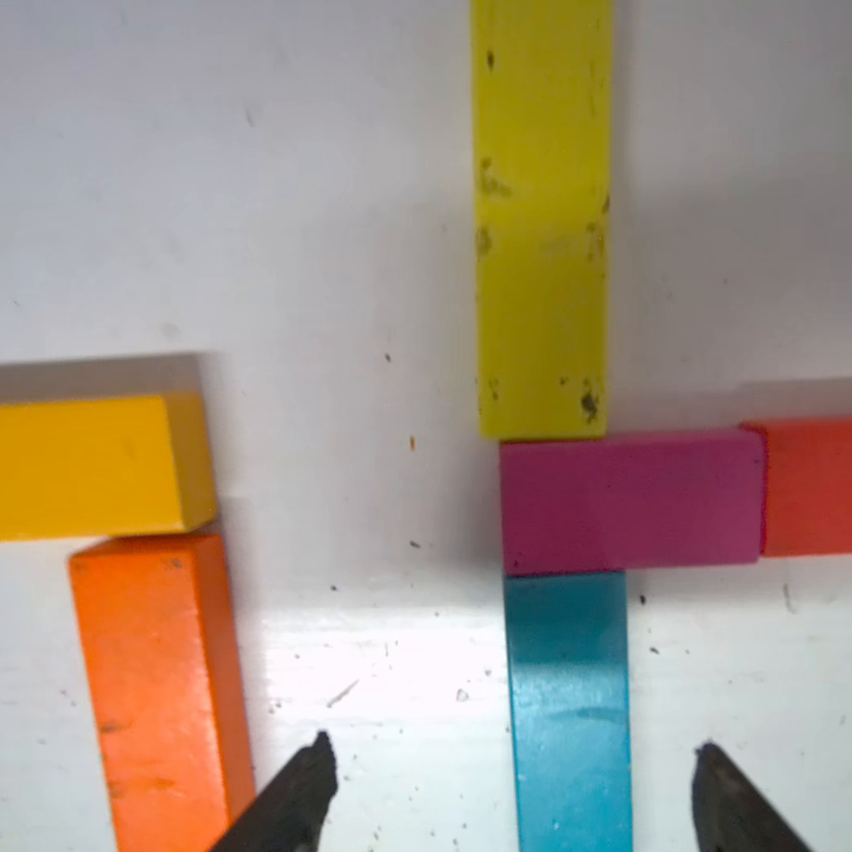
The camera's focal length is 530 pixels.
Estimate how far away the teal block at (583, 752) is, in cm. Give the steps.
Real size ≈ 2.9 cm
Edges: (513, 756), (630, 750)
Apparent size = sqrt((630 - 513)^2 + (756 - 750)^2) = 117 px
Depth = focal length * real size / apparent size = 530 * 2.9 / 117 = 13.1 cm
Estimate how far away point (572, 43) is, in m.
0.11
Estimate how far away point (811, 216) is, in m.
0.13
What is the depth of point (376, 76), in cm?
11.8
